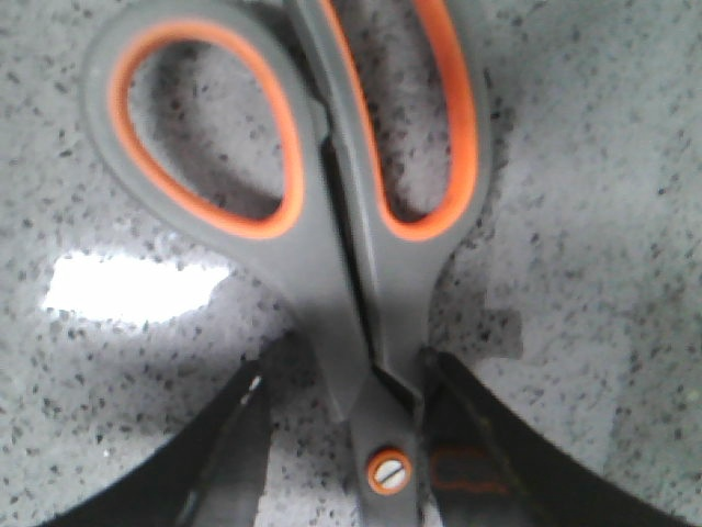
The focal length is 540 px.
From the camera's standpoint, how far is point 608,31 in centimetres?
12.5

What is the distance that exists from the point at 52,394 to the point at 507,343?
4.30 inches

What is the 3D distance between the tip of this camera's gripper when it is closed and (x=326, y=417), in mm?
19

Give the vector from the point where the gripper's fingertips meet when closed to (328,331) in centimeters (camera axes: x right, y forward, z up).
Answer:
(-0.7, 0.2, 1.4)

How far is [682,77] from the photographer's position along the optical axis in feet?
0.421

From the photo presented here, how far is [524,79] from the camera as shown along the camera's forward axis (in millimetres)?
125

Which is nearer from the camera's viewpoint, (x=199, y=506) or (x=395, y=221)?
(x=199, y=506)

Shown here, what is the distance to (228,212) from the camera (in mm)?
122

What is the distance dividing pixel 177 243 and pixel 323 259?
0.035 meters

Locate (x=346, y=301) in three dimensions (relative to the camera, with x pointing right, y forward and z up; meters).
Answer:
(-0.002, 0.119, -0.011)

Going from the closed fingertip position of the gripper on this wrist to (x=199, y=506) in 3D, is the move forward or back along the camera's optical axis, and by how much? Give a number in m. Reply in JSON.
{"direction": "back", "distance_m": 0.050}

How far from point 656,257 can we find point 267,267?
0.313 ft

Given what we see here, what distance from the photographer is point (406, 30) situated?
0.120m

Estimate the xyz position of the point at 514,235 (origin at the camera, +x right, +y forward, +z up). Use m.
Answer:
(0.039, 0.130, 0.004)

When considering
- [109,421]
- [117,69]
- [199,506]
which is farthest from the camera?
[109,421]

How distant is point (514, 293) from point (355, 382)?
0.045 m

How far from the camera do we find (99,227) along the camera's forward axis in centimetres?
12.2

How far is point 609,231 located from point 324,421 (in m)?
0.084

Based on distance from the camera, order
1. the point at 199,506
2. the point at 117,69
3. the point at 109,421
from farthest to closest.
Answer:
1. the point at 109,421
2. the point at 117,69
3. the point at 199,506

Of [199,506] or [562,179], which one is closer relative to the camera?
[199,506]

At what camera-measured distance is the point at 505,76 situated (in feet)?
0.409

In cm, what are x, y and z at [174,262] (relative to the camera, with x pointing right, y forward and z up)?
(-4.2, 12.4, -0.2)

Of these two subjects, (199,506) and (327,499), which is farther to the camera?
(327,499)

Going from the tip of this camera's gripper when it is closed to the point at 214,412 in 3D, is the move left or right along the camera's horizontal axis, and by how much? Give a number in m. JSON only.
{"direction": "left", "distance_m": 0.024}

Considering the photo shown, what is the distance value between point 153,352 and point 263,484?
42 millimetres

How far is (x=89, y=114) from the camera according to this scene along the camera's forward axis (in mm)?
108

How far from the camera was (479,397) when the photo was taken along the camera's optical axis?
93mm
